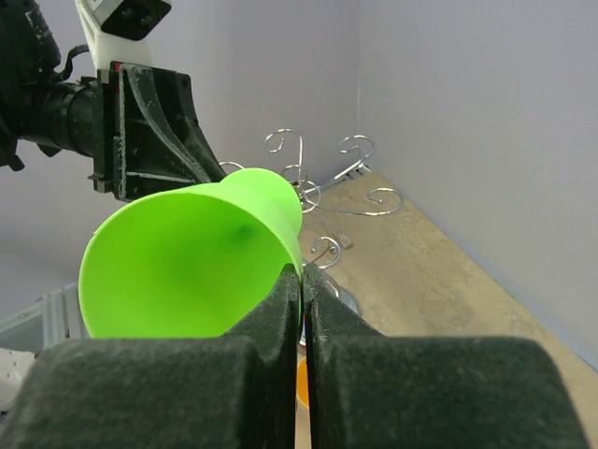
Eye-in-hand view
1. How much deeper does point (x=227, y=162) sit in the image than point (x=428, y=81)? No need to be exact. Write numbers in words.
fourteen centimetres
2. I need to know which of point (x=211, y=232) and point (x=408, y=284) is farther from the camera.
point (x=408, y=284)
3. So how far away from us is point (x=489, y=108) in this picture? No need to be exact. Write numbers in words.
fifty-seven centimetres
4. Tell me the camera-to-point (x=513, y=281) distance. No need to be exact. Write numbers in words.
sixty-seven centimetres
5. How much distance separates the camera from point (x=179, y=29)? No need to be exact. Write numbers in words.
sixty centimetres
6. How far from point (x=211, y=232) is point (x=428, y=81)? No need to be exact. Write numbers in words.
sixty centimetres
